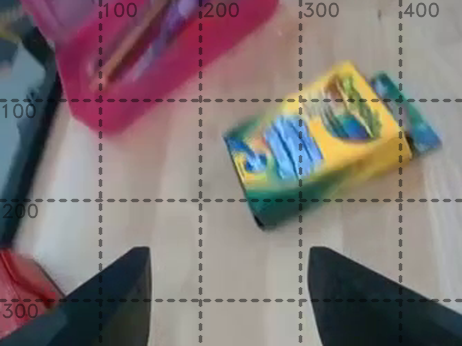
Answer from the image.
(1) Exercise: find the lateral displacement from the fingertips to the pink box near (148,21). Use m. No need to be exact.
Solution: 0.05 metres left
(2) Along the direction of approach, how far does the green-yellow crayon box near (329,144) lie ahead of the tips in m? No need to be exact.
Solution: 0.16 metres
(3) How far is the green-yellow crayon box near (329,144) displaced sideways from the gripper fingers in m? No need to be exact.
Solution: 0.07 metres right
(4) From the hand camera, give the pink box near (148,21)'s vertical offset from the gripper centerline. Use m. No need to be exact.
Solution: 0.06 metres up
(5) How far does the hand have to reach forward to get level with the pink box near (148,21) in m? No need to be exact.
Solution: 0.38 metres
